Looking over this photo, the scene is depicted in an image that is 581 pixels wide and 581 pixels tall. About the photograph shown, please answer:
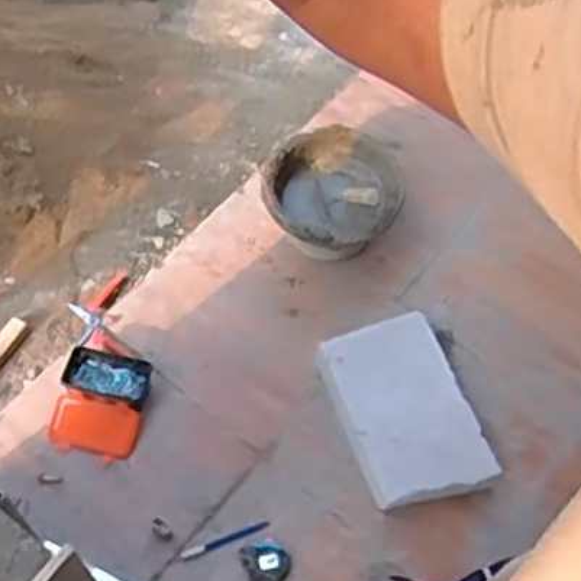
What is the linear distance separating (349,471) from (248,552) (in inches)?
8.39

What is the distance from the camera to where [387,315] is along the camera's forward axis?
1.681 m

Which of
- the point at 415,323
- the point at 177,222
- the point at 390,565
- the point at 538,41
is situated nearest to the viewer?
the point at 538,41

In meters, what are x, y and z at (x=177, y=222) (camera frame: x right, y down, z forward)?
(-0.224, -0.135, 1.788)

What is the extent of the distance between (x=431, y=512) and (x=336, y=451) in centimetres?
18.1

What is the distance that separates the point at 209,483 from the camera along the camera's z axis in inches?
58.69

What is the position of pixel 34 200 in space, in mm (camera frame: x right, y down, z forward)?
(-484, -170, 1708)

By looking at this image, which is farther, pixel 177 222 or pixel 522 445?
pixel 177 222

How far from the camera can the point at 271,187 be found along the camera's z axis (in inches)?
62.84

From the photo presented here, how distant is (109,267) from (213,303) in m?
0.232

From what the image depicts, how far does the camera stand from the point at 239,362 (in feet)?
5.248

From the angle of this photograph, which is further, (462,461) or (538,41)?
(462,461)

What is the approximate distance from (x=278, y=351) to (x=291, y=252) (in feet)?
0.630

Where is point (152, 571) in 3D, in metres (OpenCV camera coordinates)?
(-0.214, 0.437, 1.425)

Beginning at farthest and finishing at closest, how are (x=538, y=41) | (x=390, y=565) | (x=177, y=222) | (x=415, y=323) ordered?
(x=177, y=222) > (x=415, y=323) > (x=390, y=565) > (x=538, y=41)

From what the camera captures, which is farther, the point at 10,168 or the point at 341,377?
the point at 10,168

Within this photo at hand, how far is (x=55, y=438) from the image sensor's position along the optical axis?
4.957 feet

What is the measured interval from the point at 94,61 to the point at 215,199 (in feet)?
1.331

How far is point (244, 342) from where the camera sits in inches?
63.76

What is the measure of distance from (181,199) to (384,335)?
52.1 centimetres

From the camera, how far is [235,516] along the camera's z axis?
4.812 ft

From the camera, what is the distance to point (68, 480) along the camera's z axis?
1477 millimetres

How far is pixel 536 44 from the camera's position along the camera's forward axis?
248 mm
